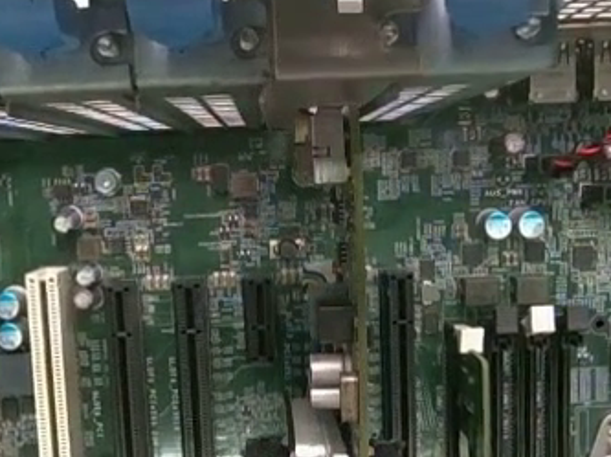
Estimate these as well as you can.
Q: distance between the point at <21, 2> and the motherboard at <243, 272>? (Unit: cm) Roughly 13.4 centimetres.
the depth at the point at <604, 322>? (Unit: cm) Roughly 22.3 centimetres.
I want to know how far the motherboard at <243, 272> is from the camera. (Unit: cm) Roughly 21.6 centimetres.
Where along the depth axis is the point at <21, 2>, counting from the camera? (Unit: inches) Roughly 3.5 inches.
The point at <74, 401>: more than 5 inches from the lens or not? Yes.
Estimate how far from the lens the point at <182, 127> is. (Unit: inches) Roughly 7.8 inches.
